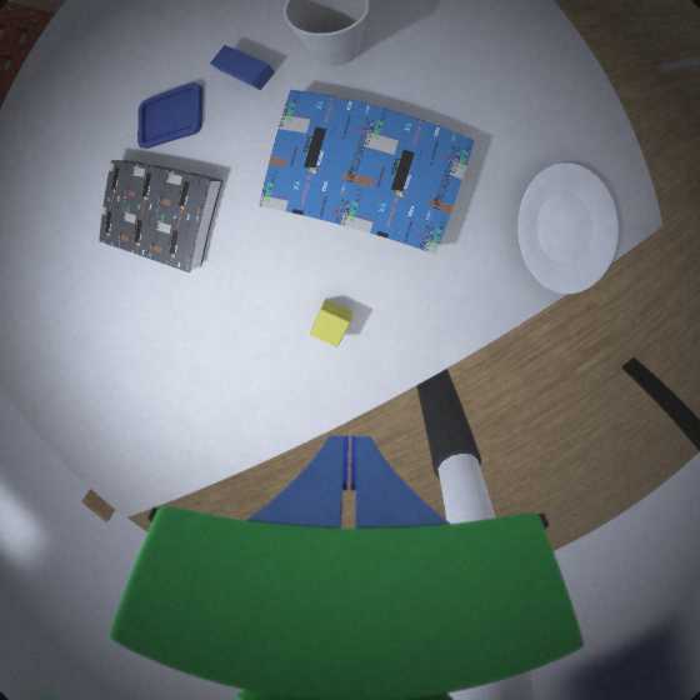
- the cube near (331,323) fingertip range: 25 cm
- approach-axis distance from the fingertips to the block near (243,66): 26 cm
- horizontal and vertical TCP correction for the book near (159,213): Left: 24 cm, up: 10 cm
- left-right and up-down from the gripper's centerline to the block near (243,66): Left: 12 cm, up: 27 cm
